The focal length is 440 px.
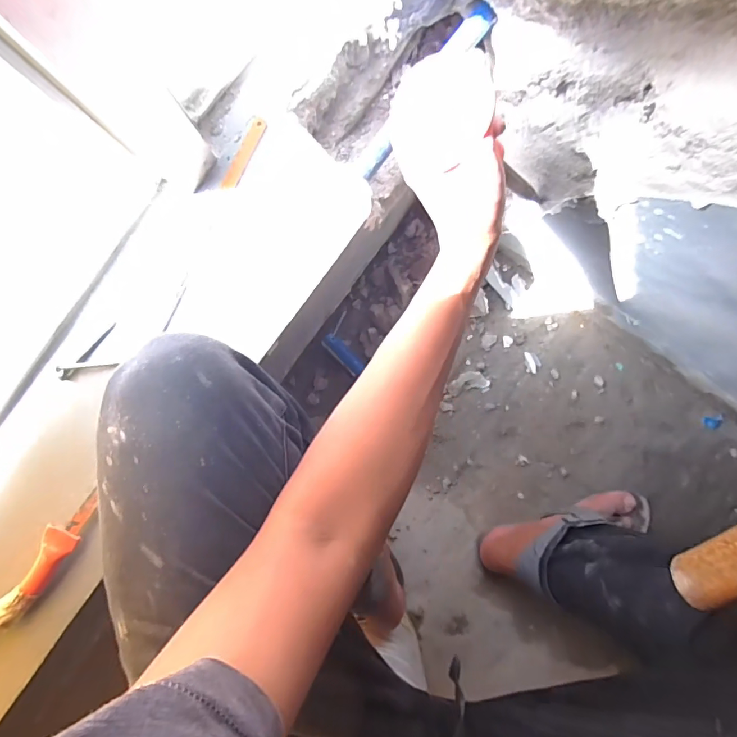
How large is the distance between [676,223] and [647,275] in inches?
3.74

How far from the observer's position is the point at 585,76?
365 millimetres

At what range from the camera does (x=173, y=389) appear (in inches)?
10.42

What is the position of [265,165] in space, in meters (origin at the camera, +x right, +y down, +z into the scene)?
(-0.093, -0.183, 0.398)

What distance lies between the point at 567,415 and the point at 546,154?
380 mm

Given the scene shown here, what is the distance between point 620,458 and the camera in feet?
2.170

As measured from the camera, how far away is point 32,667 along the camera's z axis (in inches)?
15.70

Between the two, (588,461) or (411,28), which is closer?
(411,28)

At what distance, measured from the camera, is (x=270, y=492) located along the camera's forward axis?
0.294m

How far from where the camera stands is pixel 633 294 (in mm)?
525

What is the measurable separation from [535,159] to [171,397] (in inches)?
16.07

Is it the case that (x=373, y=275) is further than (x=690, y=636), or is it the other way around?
(x=373, y=275)

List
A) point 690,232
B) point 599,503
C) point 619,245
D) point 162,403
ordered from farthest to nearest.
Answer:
point 599,503
point 619,245
point 690,232
point 162,403

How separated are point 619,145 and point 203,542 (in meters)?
0.436

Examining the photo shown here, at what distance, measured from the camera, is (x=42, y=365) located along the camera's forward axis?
39.1 cm

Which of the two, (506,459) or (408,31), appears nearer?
(408,31)

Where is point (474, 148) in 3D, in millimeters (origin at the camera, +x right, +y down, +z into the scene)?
(71, -147, 294)

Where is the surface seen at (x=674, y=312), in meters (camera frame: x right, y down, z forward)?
(0.354, -0.065, 0.510)

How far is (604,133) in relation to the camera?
373 millimetres

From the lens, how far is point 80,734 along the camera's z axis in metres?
0.135

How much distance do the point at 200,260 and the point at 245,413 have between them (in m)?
0.181

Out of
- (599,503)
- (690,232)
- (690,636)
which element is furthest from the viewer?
(599,503)

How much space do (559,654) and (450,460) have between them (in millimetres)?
330
